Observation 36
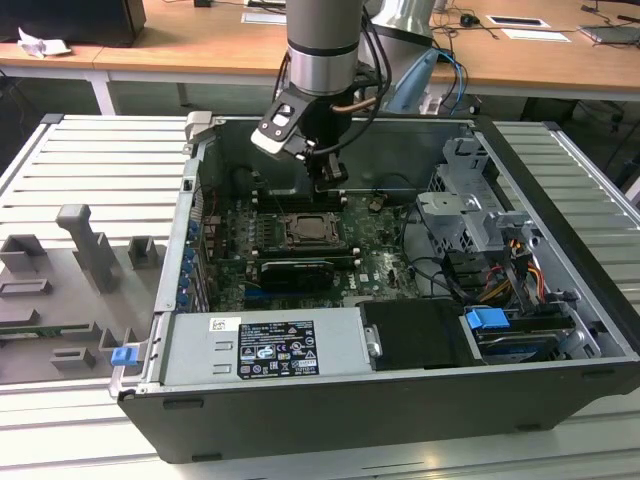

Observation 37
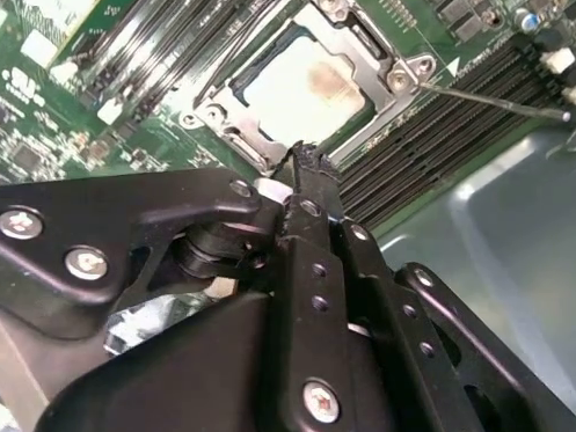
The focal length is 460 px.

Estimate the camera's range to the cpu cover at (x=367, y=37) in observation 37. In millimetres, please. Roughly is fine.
191 millimetres
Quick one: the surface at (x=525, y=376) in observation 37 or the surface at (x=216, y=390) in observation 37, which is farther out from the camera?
the surface at (x=525, y=376) in observation 37
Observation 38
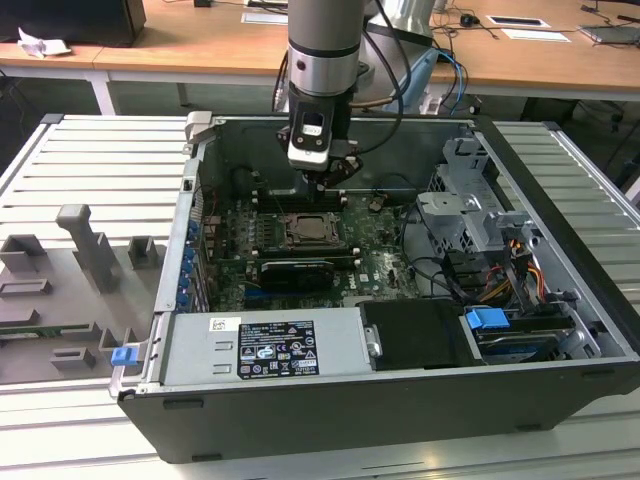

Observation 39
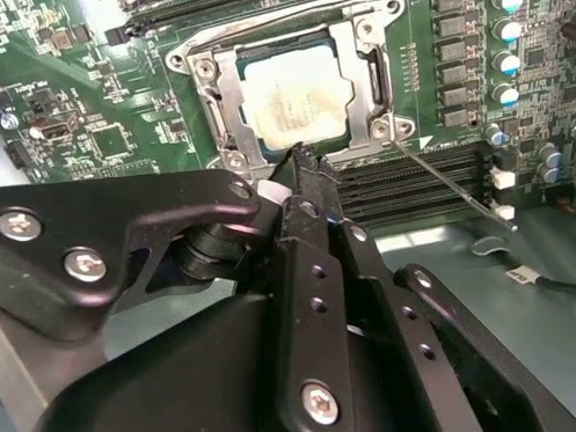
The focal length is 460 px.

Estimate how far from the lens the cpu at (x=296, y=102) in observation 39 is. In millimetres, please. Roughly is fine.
201 millimetres
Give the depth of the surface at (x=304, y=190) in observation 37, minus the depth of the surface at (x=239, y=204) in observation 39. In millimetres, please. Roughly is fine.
27 millimetres
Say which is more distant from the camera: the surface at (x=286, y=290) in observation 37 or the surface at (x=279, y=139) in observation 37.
the surface at (x=279, y=139) in observation 37
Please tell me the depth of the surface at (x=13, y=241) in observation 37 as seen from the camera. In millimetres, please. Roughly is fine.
64 millimetres
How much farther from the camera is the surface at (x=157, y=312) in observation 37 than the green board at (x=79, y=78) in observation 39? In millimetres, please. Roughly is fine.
112 millimetres
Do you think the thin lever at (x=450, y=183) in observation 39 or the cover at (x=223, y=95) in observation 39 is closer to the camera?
the cover
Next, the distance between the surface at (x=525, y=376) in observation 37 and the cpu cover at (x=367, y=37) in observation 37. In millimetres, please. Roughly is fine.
144 millimetres
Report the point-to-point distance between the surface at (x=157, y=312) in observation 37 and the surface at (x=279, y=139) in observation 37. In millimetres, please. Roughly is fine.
166 millimetres
